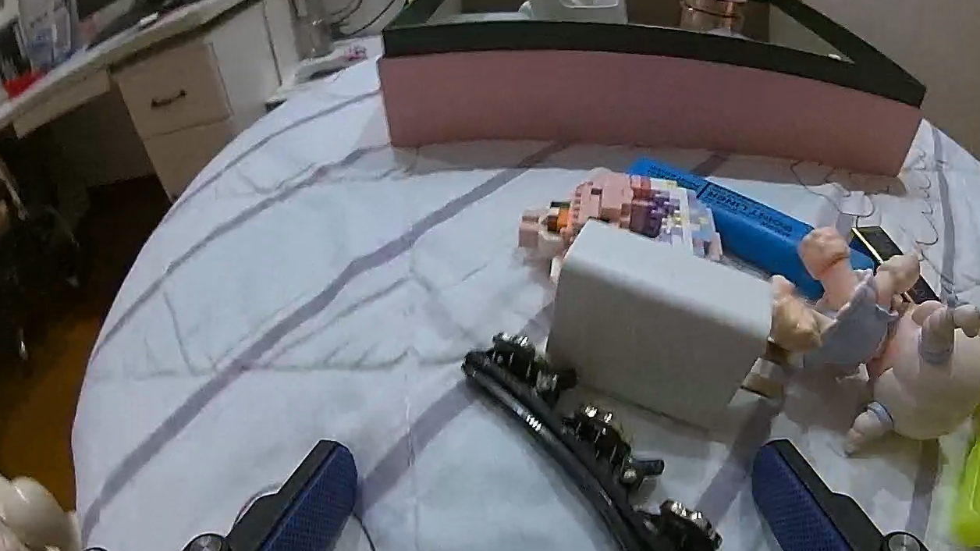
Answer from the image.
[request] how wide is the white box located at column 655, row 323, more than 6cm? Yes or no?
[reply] No
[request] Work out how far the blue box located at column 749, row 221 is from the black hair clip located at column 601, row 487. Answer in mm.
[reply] 108mm
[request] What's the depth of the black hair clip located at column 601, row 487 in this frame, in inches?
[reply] 3.9in
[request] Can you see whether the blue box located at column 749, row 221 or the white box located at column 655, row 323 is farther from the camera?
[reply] The blue box
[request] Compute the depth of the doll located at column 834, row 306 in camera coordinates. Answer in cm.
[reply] 11.3cm
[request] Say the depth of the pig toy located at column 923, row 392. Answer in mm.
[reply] 96mm
